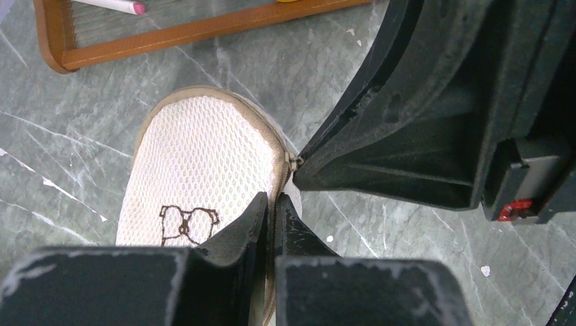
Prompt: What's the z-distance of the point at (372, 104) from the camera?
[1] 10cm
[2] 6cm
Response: 1

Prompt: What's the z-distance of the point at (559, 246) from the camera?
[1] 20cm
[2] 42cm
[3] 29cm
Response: 3

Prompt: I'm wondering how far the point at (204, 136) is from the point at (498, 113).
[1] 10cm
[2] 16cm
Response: 2

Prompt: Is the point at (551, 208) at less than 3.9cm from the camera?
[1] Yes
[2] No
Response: 2

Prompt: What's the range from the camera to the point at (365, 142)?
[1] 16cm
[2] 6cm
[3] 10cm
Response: 3

